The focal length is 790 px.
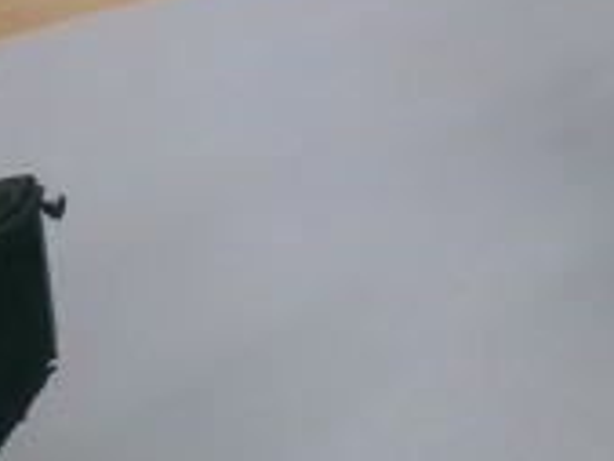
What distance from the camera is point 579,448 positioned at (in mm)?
287

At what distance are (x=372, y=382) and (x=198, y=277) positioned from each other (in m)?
0.082

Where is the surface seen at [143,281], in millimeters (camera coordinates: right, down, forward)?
(-64, 20, 320)

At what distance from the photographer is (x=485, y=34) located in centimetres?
46.3

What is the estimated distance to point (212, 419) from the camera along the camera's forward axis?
284 millimetres

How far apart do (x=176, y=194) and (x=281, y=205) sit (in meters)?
0.047

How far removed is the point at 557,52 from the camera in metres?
0.458

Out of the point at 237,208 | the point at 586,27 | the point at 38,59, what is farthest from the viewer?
the point at 586,27

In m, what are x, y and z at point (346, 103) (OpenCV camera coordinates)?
(0.021, -0.067, 0.408)

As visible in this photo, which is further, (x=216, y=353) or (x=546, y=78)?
(x=546, y=78)

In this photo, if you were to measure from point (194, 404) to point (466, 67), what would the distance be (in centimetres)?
25.3

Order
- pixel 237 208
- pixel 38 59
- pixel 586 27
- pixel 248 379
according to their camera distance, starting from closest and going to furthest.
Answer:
pixel 248 379
pixel 237 208
pixel 38 59
pixel 586 27

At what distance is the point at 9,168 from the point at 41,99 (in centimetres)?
4.9

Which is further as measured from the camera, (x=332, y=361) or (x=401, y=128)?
(x=401, y=128)

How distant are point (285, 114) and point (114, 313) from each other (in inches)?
5.55

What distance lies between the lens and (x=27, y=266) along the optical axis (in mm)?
86

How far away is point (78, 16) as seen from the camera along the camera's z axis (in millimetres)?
437

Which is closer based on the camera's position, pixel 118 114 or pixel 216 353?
pixel 216 353

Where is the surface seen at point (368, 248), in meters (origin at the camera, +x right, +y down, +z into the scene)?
(0.027, 0.007, 0.342)

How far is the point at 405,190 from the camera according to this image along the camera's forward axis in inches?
14.46

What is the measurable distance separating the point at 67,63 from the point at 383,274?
20.2 cm

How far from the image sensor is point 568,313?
0.326 m

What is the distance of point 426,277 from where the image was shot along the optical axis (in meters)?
0.334
